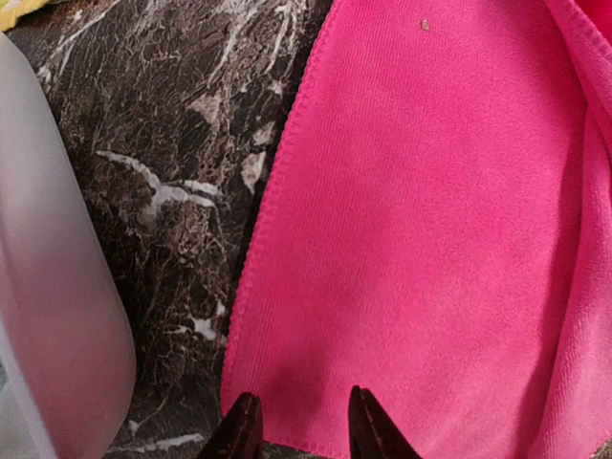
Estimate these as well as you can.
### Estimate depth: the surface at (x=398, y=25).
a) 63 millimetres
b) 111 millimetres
b)

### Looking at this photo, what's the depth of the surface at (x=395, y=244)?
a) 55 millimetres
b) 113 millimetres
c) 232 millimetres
b)

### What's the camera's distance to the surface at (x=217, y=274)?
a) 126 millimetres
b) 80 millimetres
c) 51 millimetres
a)

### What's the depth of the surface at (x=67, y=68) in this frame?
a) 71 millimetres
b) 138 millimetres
b)

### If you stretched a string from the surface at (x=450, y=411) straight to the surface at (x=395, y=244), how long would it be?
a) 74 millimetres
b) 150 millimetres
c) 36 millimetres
a)

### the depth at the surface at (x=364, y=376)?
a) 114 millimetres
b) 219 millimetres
a)

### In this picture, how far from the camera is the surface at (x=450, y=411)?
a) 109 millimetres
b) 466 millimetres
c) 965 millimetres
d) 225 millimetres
a)

